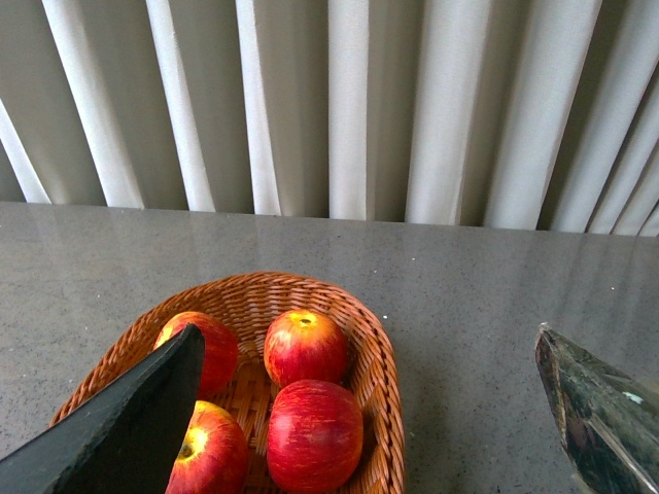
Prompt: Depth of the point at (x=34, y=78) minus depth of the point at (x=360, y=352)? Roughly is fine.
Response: Close to 0.27 meters.

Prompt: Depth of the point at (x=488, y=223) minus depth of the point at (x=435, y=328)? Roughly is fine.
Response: Close to 0.24 meters.

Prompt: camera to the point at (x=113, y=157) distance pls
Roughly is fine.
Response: Maybe 0.68 meters.

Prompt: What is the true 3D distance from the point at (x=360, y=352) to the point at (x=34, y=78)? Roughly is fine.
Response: 0.67 meters

